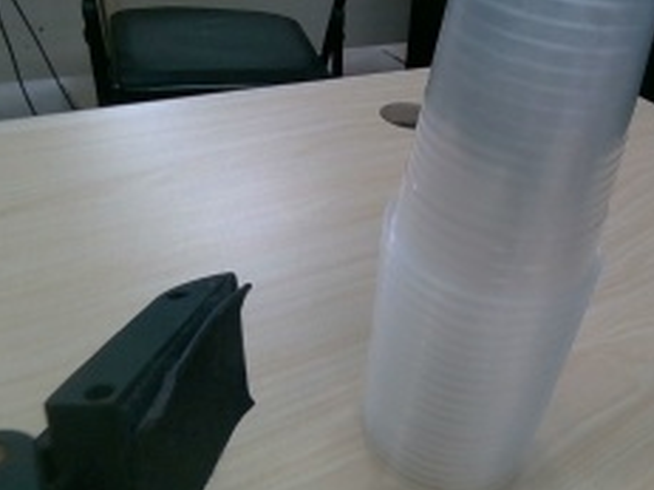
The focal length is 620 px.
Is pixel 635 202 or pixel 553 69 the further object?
pixel 635 202

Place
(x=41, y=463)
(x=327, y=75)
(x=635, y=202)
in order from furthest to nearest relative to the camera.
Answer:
1. (x=327, y=75)
2. (x=635, y=202)
3. (x=41, y=463)

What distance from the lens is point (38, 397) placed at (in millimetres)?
255

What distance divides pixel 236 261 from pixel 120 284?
0.056m

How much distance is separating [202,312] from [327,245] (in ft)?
0.851

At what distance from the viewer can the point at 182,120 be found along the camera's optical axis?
45.5 cm

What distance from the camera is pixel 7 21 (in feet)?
4.334

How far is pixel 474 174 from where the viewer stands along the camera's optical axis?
6.05 inches

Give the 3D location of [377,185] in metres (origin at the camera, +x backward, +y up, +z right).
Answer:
(-0.400, 0.038, 0.034)

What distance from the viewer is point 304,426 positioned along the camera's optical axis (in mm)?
248

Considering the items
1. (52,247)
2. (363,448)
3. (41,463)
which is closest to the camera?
(41,463)

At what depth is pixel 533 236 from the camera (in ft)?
0.526

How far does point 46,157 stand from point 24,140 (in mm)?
27

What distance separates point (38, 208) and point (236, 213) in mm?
105

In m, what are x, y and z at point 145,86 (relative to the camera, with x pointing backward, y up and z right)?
(-1.085, 0.263, -0.297)

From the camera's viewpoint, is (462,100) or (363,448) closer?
(462,100)

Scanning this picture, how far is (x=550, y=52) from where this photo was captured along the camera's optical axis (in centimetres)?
13.7

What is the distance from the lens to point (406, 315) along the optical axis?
0.597ft

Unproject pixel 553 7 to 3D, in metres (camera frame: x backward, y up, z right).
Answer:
(-0.133, 0.053, 0.050)

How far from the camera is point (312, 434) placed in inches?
9.63

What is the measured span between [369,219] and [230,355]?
28.1 cm

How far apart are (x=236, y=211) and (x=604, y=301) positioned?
0.215 m

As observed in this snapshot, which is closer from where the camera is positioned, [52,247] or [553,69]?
[553,69]
